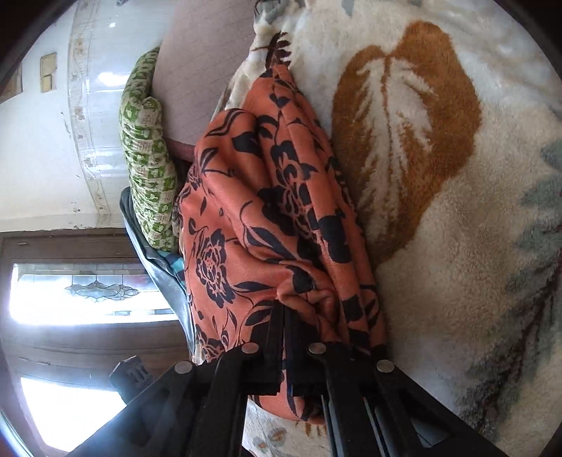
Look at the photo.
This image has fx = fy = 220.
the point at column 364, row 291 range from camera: 102 mm
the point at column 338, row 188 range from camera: 114 mm
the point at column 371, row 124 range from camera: 103 mm
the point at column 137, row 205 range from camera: 543 mm
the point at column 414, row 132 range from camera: 78 mm
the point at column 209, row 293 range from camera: 192 mm
